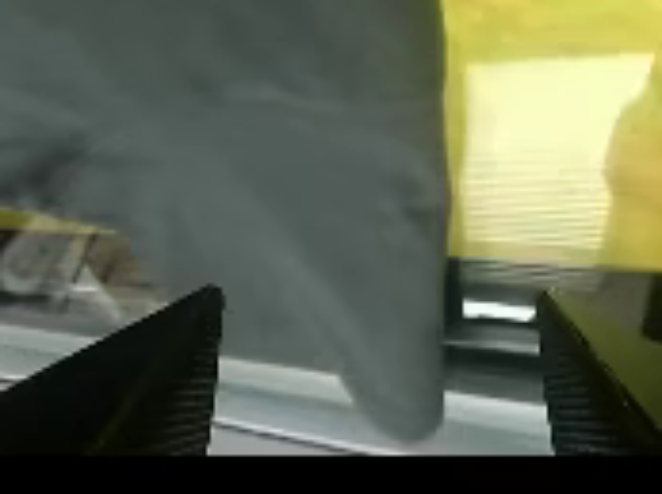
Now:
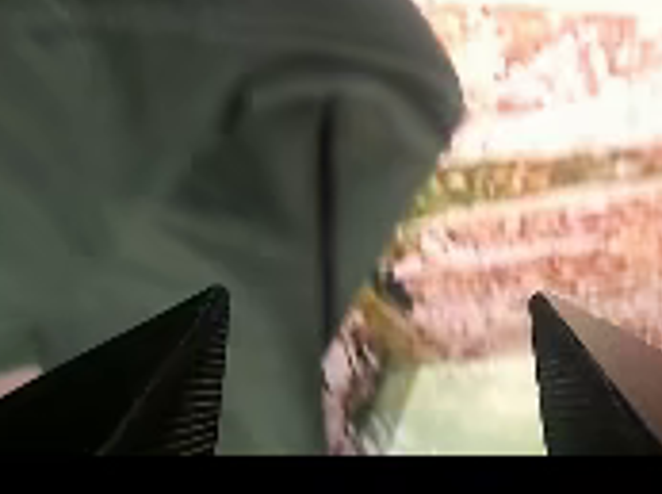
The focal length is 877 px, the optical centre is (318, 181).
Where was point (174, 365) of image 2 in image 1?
on the gripper
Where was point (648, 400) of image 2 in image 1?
on the gripper
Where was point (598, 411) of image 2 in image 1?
on the gripper
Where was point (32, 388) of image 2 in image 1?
on the gripper
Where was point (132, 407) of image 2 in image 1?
on the gripper
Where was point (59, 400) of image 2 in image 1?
on the gripper
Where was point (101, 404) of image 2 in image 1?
on the gripper
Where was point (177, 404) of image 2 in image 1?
on the gripper
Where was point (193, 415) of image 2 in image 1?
on the gripper
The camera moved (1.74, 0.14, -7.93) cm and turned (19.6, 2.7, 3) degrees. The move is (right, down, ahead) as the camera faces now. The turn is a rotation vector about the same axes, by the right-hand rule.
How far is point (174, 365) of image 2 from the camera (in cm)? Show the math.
Same point in image 1: it moves with the camera, so can't triangulate
Depth by eye ≈ 13.7 cm
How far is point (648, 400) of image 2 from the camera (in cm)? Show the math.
Same point in image 1: it moves with the camera, so can't triangulate
Depth by eye ≈ 11.8 cm
